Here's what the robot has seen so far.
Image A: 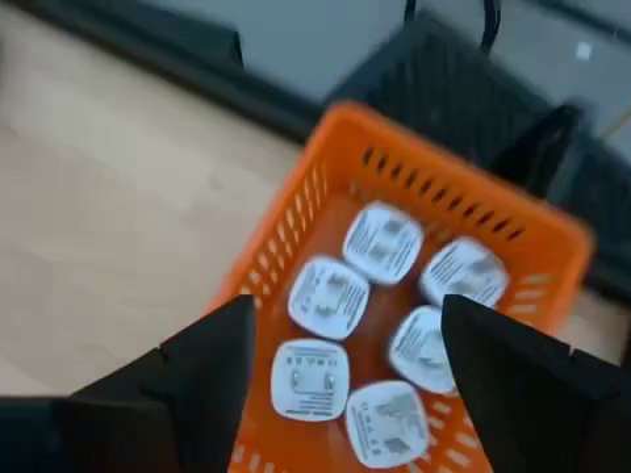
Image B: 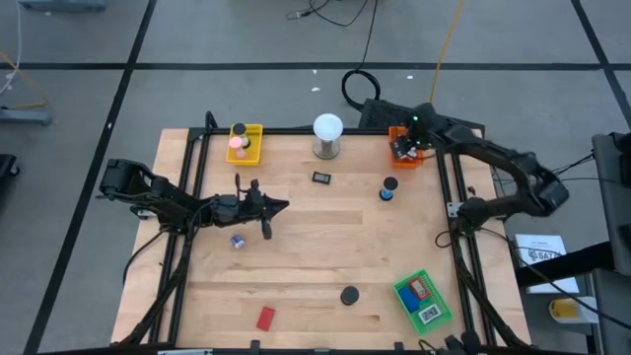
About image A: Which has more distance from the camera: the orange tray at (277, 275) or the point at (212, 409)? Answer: the orange tray at (277, 275)
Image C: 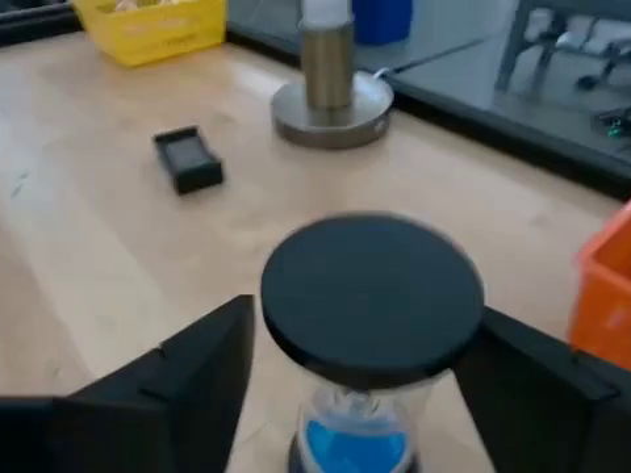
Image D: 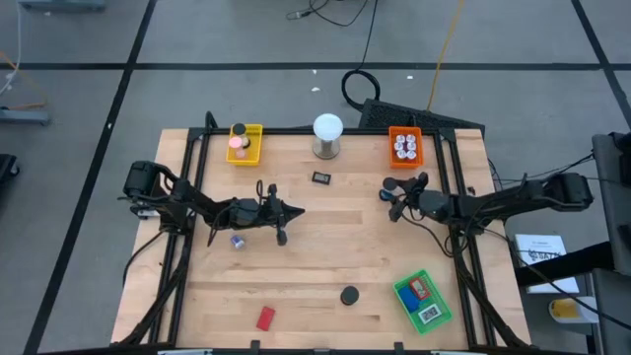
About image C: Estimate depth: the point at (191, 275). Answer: 8.9 inches
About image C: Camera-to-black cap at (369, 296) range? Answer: 3.2 inches
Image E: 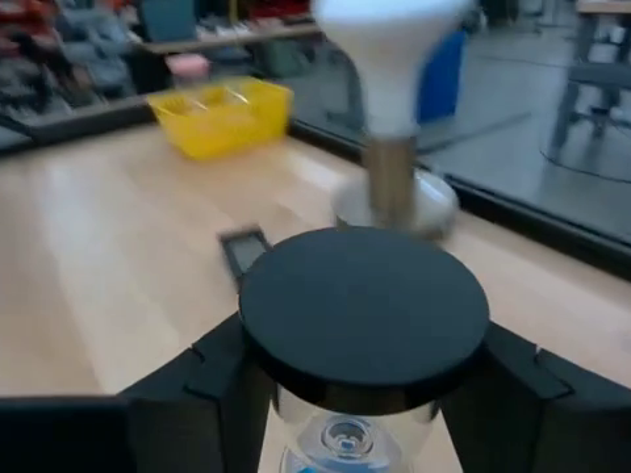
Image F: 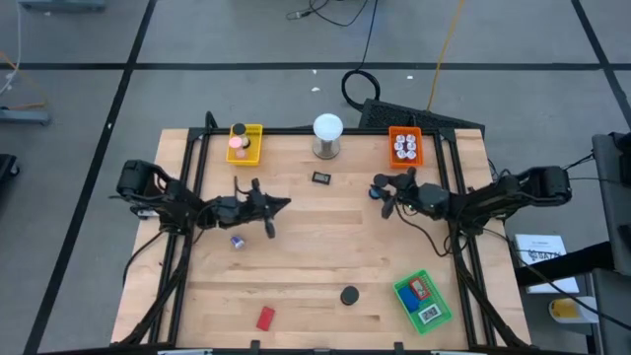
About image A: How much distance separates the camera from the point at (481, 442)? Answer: 3.5 inches
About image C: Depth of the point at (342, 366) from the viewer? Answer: 2.8 inches
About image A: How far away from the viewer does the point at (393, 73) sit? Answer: 9.4 inches
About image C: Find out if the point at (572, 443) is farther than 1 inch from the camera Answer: yes
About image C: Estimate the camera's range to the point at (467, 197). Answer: 10.9 inches
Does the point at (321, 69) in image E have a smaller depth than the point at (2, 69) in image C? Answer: no
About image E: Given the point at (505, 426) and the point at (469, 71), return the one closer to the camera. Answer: the point at (505, 426)
